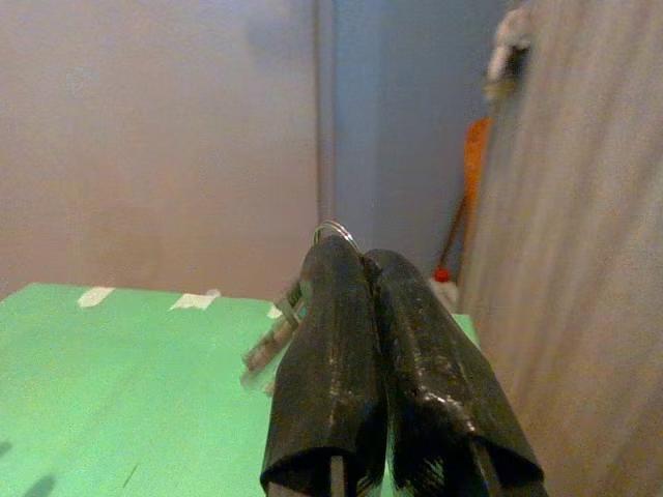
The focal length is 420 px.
Camera distance of the point at (46, 459)? Answer in a sentence.

The point at (46, 459) sits about 12.8 in away.

For this image, is the camera closer to the point at (610, 87) or not, when compared with the point at (23, 441)? Yes or no?

no

What distance is the point at (61, 443) from the camera at? Answer in a sentence.

The point at (61, 443) sits about 13.3 in away.

How far back from the lens is the point at (171, 326)? Tell me briefly.

18.6 in from the camera.

What is the true 3D distance from the point at (83, 417) to the point at (63, 465)? Answer in a sentence.

I get 1.8 in.

So how far away from us is the point at (63, 465) in this picture? Tell me briefly.

Close to 12.6 in.

